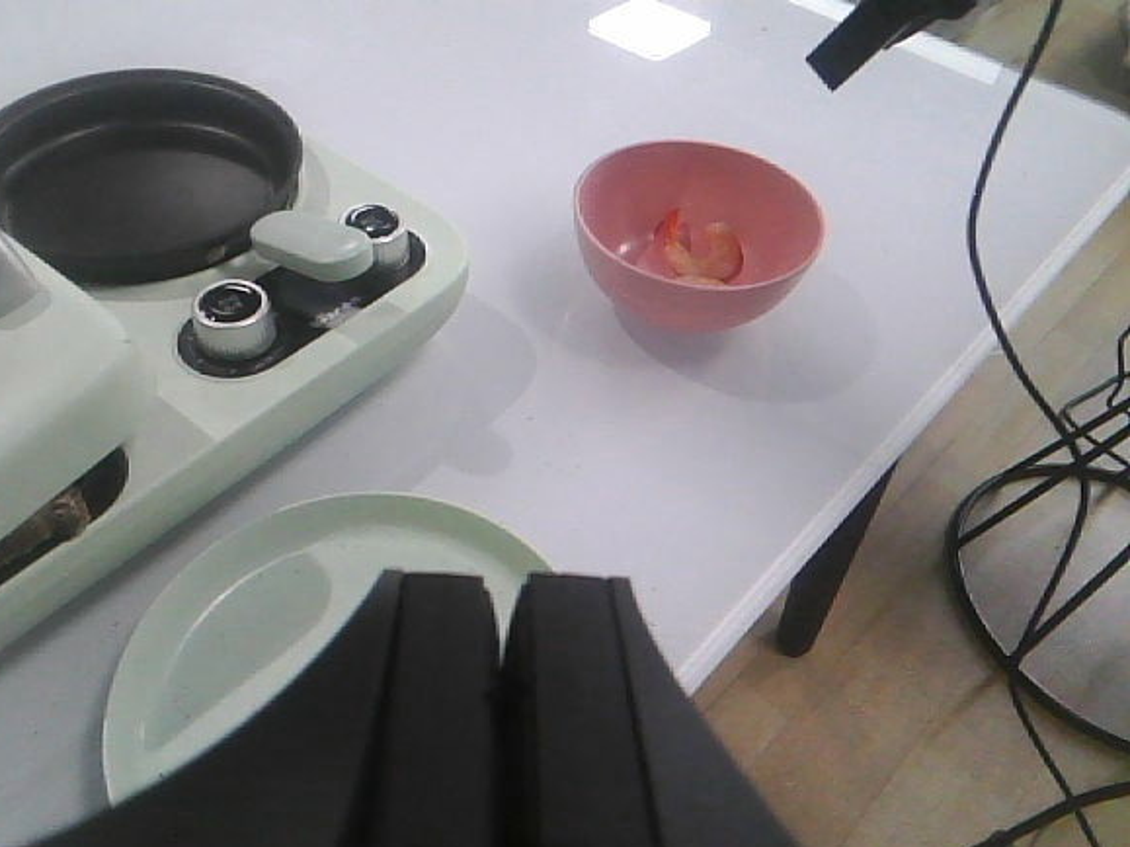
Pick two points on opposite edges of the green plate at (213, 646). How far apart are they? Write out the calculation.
Actual size ≈ 16.5 cm
Edge pixels: (108, 694), (500, 525)
Size in pixels = √((500 − 108)² + (694 − 525)²) = 427 px
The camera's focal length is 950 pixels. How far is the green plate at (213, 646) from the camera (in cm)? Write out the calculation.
Distance from the camera = focal length × actual size / size in pixels = 950 × 16.5 / 427 = 36.7 cm
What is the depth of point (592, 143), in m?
0.662
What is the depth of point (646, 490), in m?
0.461
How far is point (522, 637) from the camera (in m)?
0.103
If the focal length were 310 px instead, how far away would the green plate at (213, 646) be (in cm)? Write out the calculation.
Distance from the camera = focal length × actual size / size in pixels = 310 × 16.5 / 427 = 12.0 cm
